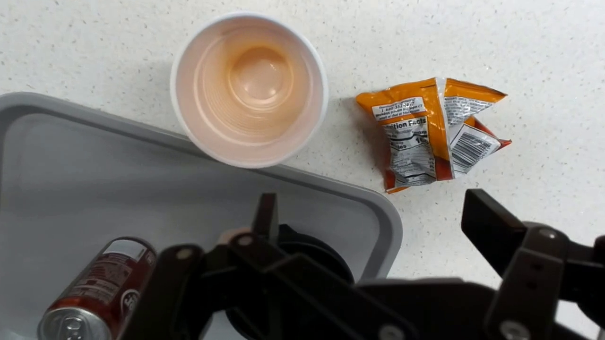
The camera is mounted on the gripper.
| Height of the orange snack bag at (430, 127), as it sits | 0.06 meters |
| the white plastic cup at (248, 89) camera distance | 0.32 meters |
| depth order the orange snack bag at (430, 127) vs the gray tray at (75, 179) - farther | the gray tray |
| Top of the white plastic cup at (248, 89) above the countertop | 0.12 meters |
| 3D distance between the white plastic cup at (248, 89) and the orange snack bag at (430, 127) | 0.16 meters |
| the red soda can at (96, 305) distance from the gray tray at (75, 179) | 0.13 meters |
